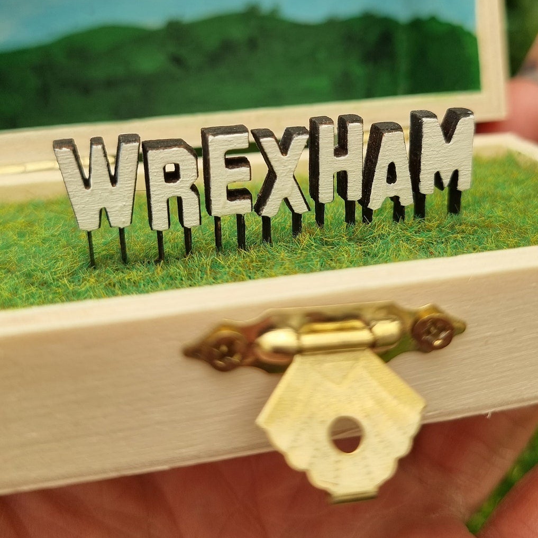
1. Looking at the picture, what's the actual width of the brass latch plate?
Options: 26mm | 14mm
26mm
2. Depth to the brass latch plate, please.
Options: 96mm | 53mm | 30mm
96mm
